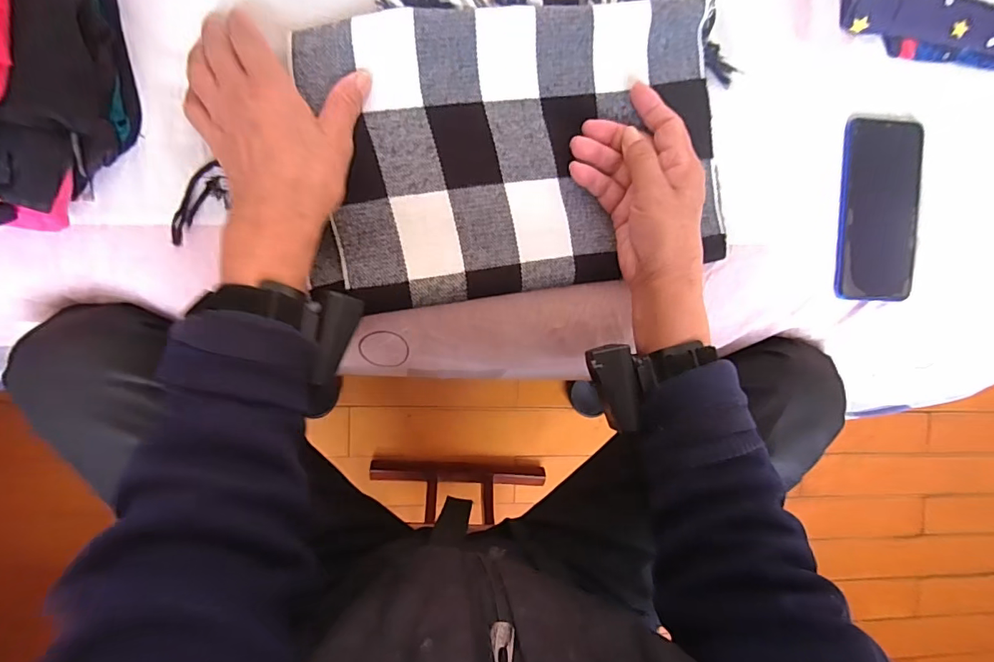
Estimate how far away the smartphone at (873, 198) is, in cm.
46.2
